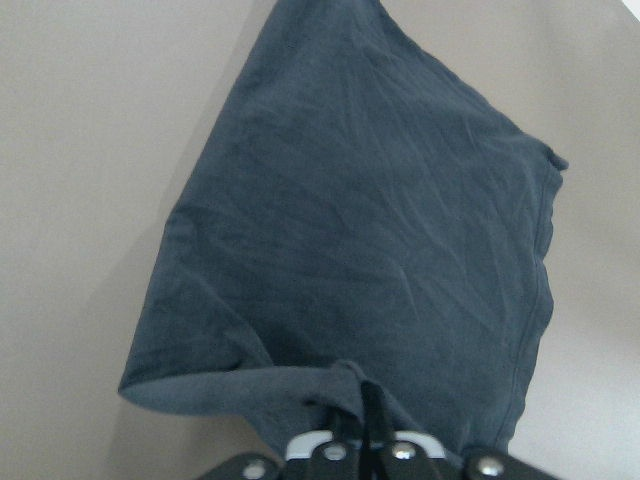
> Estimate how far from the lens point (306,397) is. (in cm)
14.5 cm or so.
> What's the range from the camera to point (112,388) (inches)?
Roughly 9.5 in from the viewpoint.
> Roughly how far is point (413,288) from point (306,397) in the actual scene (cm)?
About 22.1 cm.
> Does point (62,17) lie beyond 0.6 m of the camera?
No
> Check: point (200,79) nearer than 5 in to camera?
No
